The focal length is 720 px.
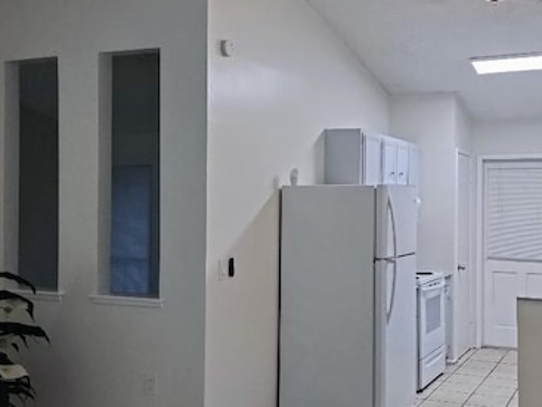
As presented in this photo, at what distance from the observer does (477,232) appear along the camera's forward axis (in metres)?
6.96

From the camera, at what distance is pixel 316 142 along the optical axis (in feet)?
16.6

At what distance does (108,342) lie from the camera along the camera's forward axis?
4112 millimetres

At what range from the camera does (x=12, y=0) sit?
4456mm

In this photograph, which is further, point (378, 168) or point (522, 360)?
point (378, 168)

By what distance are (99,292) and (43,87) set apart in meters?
1.81

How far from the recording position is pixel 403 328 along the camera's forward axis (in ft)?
15.2

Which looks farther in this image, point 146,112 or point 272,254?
point 146,112

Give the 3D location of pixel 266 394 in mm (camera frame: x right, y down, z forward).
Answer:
(-23, 1175, 4423)

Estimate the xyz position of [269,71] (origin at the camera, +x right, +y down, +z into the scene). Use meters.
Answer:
(-0.01, -0.81, 4.41)

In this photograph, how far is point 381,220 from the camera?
14.2 feet

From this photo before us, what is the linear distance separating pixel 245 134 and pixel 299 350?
1.39 m

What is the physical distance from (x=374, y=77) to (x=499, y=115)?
4.92ft

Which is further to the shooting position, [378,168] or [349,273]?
[378,168]

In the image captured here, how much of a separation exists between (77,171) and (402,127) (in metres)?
3.27

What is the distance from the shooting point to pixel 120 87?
5333mm

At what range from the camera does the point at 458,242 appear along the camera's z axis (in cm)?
642

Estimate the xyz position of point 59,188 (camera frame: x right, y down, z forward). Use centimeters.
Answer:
(-121, -9, 429)

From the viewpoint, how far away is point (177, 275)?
389cm

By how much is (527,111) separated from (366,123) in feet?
5.65

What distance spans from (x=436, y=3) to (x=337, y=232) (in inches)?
65.5
